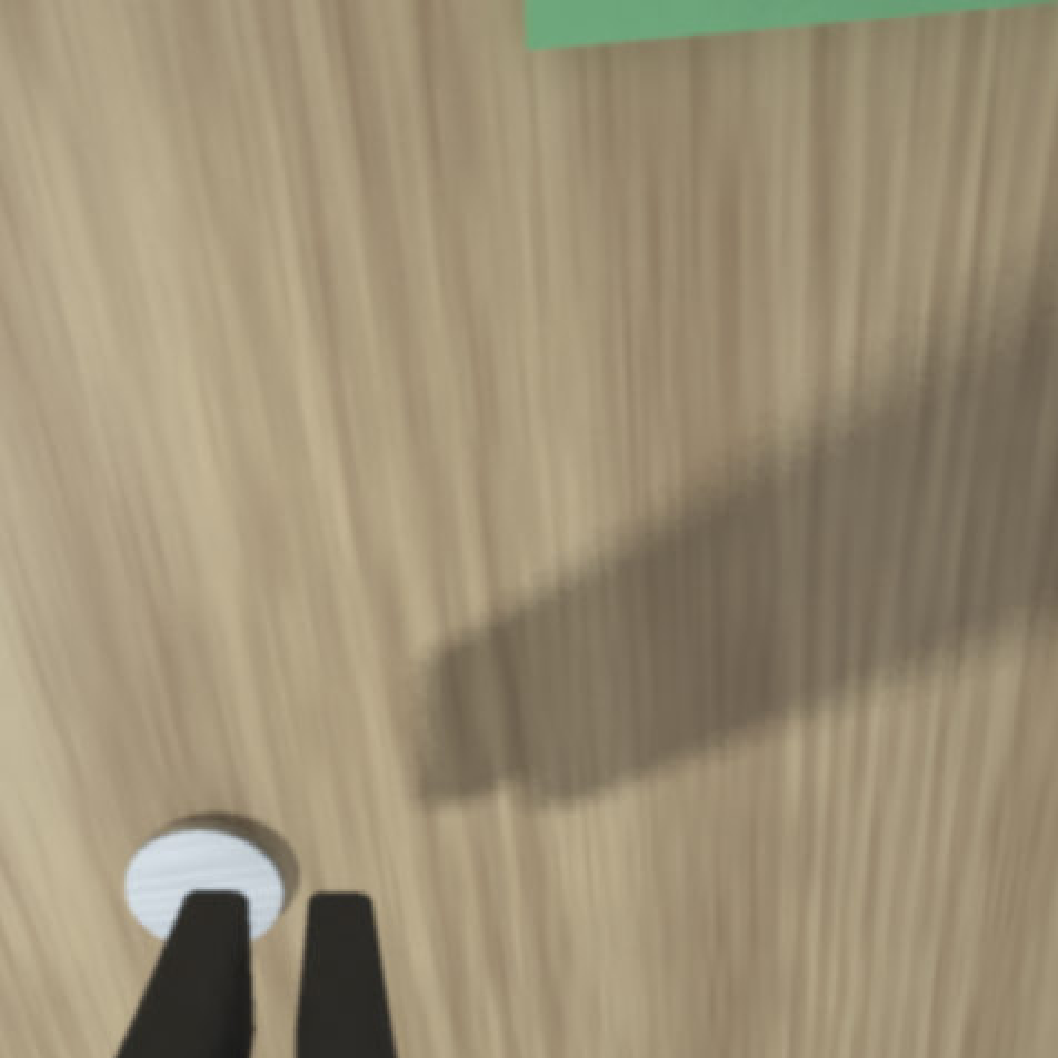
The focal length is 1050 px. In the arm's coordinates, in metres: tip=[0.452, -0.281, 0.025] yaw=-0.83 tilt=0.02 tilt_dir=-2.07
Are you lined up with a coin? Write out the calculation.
Coin: pixel (203, 865)
Going straight down, the gripper lands at: (296, 827)
Offset right in the picture ~ -0.013 m
Offset up in the picture ~ -0.005 m
Picture right, in the arm's axes = (cos(yaw), sin(yaw)) = (cos(-0.83), sin(-0.83)) = (0.675, -0.738)
Picture up, in the arm's axes = (-sin(yaw), cos(yaw)) = (0.738, 0.675)
Move = offset right * picture right + offset up * picture up = -0.013 * (0.675, -0.738) + (-0.005) * (0.738, 0.675) = (-0.012, 0.006) m
Target = tip + move = (0.452, -0.281) + (-0.012, 0.006) = (0.440, -0.275) m
Distance to move = sqrt((-0.012)**2 + 0.006**2) = 0.013 m
Lined up (within 0.02 m)? 0.013 < 0.02, so yes
